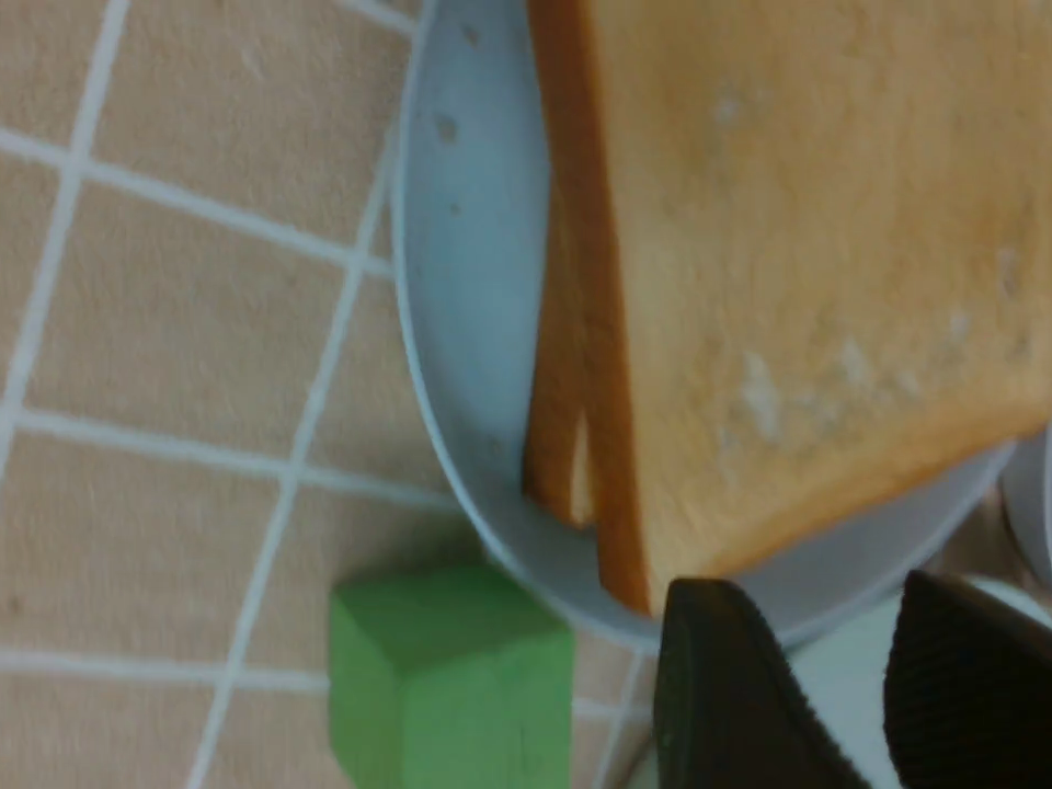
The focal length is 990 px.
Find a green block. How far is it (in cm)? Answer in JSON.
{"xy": [448, 644], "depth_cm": 17.4}
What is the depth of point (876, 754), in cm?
28.8
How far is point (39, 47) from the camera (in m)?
0.148
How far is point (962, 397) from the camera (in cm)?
20.2
